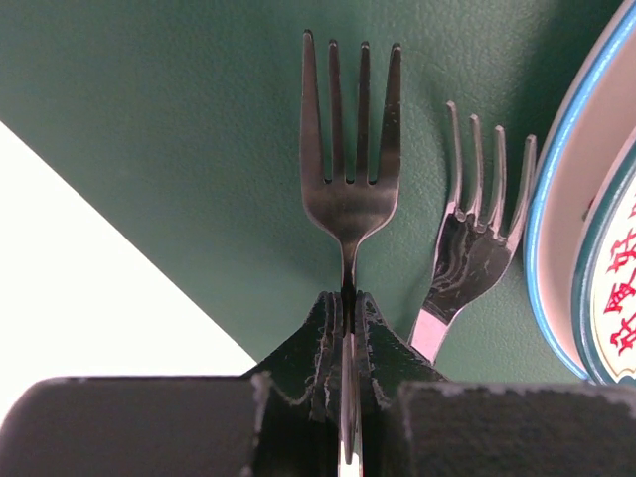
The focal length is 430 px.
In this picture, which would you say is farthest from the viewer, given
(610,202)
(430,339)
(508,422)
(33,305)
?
(33,305)

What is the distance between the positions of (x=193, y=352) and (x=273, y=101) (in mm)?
128

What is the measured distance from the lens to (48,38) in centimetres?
11.7

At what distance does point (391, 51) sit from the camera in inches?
4.14

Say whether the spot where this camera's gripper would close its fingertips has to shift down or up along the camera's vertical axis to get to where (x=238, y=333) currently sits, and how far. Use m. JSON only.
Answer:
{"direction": "down", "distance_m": 0.020}

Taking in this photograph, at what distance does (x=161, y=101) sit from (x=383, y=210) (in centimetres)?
6.9

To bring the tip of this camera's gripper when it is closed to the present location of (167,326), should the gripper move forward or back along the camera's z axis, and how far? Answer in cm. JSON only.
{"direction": "forward", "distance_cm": 4.1}

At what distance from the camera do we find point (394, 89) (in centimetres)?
10.6

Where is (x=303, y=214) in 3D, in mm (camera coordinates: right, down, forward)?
(-4, -8, 142)

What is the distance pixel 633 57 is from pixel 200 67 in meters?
0.100

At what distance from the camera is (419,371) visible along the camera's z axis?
7.8 centimetres

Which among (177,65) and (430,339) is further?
(430,339)

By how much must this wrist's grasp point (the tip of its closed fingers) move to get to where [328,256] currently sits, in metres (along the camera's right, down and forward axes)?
(-0.007, -0.014, 0.003)

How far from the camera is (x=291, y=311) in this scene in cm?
17.4

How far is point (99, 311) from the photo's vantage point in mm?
188

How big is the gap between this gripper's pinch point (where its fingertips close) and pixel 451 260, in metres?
0.036

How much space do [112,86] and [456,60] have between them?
92 mm

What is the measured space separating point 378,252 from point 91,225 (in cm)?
10.0

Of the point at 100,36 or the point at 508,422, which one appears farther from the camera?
the point at 100,36

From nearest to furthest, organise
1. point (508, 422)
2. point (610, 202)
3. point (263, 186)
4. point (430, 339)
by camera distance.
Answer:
point (508, 422), point (610, 202), point (263, 186), point (430, 339)

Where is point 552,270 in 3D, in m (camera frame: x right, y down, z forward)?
(0.065, 0.009, 0.113)

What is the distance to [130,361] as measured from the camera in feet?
0.693

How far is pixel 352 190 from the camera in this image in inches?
4.66

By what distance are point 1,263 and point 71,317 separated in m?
0.034

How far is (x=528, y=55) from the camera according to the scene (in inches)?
4.00

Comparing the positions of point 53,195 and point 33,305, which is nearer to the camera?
point 53,195

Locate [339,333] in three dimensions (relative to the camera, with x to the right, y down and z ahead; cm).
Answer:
(0.5, 2.2, 10.1)
